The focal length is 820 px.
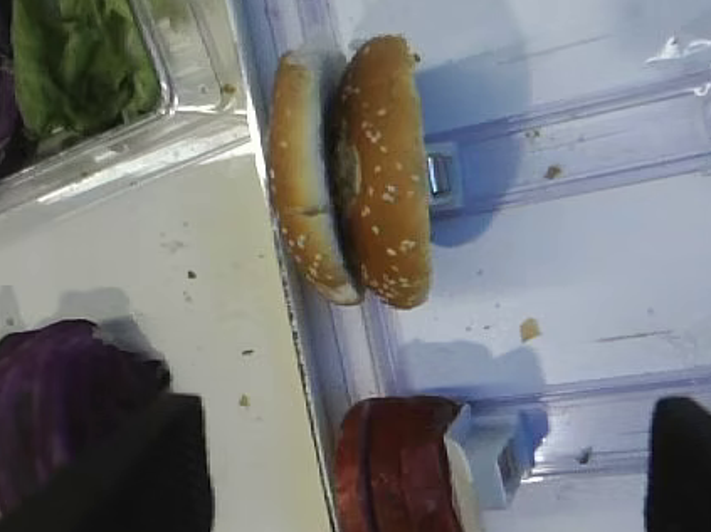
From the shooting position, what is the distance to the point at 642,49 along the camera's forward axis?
28.9 centimetres

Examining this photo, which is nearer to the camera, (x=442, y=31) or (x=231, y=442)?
(x=442, y=31)

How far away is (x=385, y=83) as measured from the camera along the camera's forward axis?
0.250 metres

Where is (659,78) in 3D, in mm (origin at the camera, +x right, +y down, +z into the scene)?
(110, -68, 288)

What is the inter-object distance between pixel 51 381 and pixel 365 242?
174mm

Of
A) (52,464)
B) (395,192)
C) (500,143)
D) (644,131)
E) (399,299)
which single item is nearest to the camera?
(395,192)

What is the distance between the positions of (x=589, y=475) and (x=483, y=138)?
0.138 m

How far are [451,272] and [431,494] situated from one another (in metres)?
0.088

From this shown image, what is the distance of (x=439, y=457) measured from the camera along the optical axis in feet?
0.932

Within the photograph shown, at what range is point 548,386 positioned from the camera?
1.044 feet

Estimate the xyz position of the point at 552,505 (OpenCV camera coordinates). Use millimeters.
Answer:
(78, 95, 324)

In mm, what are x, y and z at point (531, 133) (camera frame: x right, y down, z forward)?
(67, -51, 308)

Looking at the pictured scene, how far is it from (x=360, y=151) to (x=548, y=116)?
0.094 metres

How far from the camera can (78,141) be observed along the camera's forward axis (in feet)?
1.178

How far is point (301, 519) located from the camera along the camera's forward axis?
366mm

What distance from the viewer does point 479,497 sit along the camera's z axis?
0.285m

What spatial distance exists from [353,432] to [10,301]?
20.3 cm

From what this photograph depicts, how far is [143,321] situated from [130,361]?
2.0 centimetres

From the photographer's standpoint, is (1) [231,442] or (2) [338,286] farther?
(1) [231,442]

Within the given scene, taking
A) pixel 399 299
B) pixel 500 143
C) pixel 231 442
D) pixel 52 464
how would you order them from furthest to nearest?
pixel 231 442 > pixel 52 464 > pixel 500 143 > pixel 399 299

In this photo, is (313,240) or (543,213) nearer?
(313,240)

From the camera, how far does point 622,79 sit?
0.961ft

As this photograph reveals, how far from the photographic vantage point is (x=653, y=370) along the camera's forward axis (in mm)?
302
